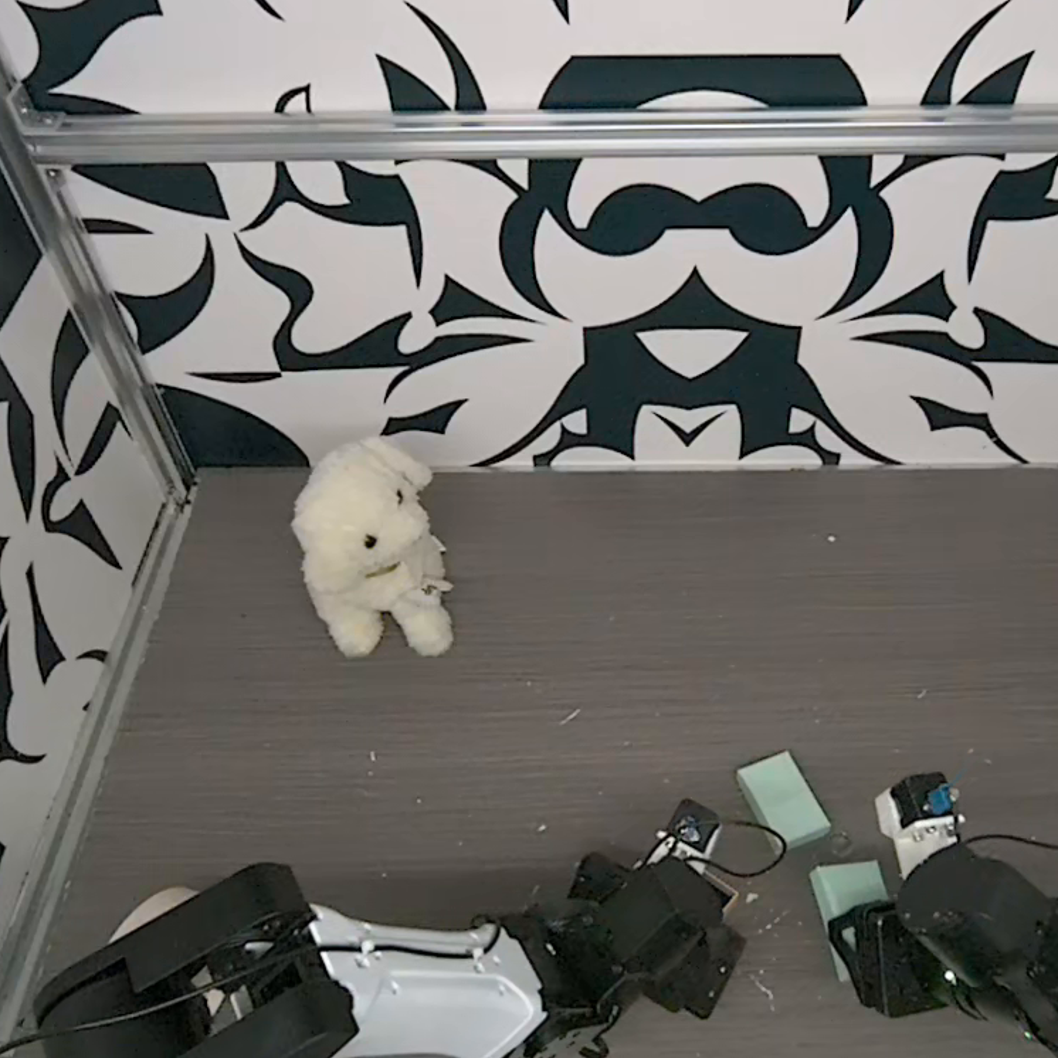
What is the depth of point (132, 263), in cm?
105.9
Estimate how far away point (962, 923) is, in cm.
57.6
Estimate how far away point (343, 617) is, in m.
1.055
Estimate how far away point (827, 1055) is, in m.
0.834
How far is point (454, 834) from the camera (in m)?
0.952
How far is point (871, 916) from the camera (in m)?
0.690
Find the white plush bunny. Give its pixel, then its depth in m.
(373, 555), 0.951 m
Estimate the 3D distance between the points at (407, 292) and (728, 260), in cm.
32.4
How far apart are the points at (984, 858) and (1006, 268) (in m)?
0.709
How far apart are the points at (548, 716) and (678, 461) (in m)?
0.378
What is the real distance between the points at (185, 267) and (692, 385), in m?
0.528
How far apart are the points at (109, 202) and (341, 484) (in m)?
0.363
